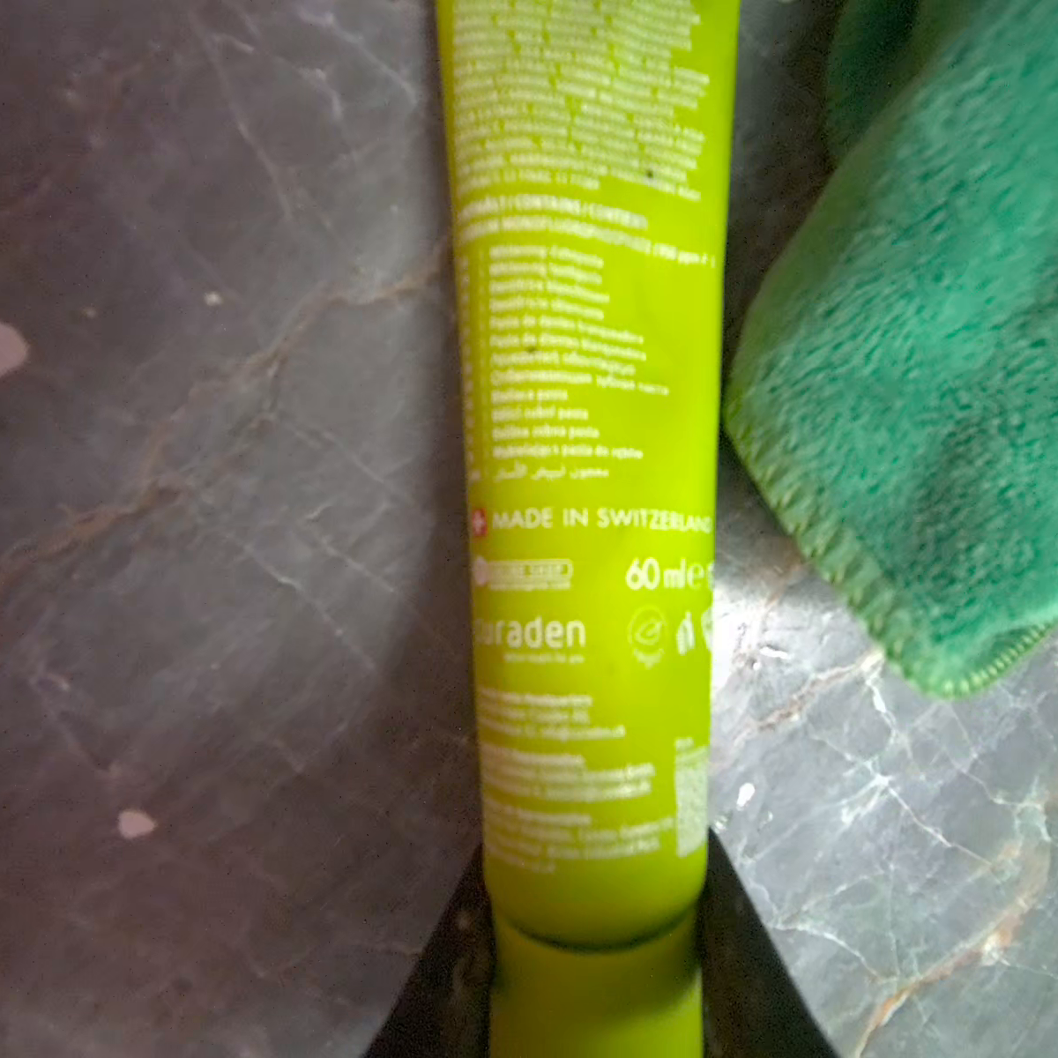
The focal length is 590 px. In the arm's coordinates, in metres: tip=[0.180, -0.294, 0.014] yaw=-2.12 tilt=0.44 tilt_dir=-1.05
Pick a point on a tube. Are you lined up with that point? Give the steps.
Tube: pixel (587, 90)
Going straight down, the gripper lands at: (597, 860)
Gap right in the image ≈ -0.003 m
Gap up in the image ≈ 0.105 m
Image right, in the arm's axes = (cos(yaw), sin(yaw)) = (cos(-2.12), sin(-2.12)) = (-0.522, -0.853)
Image up, in the arm's axes = (-sin(yaw), cos(yaw)) = (0.853, -0.522)
Move = gap right × image right + gap up × image up = -0.003 × (-0.522, -0.853) + 0.105 × (0.853, -0.522) = (0.091, -0.052) m
Target = tip + move = (0.180, -0.294) + (0.091, -0.052) = (0.271, -0.346) m
Distance to move = √(0.091² + (-0.052)²) = 0.105 m
Lined up (within 0.02 m)? 0.105 ≥ 0.02, so no
